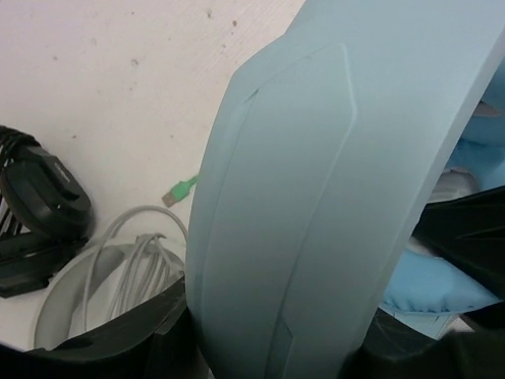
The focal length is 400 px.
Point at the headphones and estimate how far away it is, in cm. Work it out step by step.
Pixel: (29, 211)
Opposite edges: (21, 132), (21, 292)
Size in pixels = 292 - 132 = 160 px
Actual size ≈ 15.0 cm
Depth = focal length · actual size / size in pixels = 400 · 15.0 / 160 = 37.5 cm
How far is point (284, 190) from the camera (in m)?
0.08
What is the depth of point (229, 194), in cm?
8.8
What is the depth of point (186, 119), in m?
0.40
